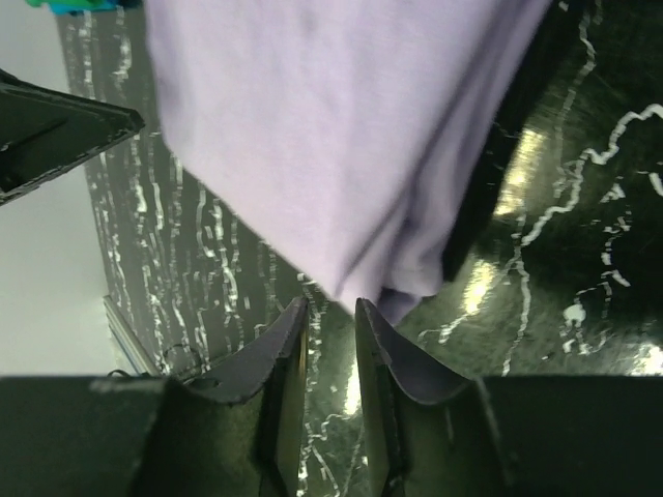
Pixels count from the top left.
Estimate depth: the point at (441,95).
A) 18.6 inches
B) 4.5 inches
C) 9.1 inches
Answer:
B
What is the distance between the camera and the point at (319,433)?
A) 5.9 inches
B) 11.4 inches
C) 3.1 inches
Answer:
B
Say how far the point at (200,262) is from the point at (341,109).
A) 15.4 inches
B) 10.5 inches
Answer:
B
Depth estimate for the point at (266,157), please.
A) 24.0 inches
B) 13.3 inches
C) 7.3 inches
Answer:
C
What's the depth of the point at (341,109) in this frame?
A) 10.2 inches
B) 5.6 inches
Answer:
B
